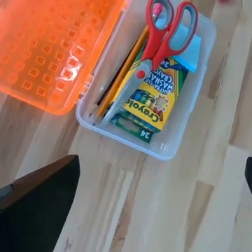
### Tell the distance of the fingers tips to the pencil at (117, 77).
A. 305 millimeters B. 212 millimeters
B

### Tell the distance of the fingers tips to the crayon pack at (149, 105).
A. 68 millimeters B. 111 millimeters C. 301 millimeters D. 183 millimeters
D

